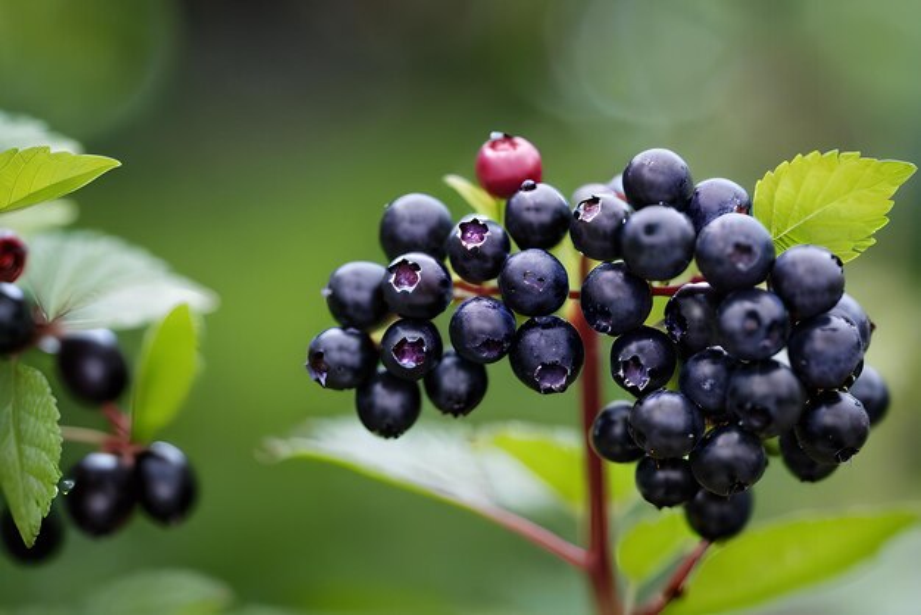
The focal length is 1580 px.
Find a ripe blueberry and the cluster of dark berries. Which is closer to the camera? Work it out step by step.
Ripe blueberry: at (102, 493), depth ≈ 19.4 cm
Cluster of dark berries: at (620, 306), depth ≈ 16.9 cm
Depths: 16.9 < 19.4
Answer: cluster of dark berries
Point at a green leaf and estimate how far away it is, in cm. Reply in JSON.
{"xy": [421, 464], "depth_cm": 22.0}
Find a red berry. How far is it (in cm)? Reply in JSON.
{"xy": [506, 164], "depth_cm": 18.5}
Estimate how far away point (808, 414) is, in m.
0.17
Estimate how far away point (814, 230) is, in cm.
17.2
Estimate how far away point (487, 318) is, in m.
0.17
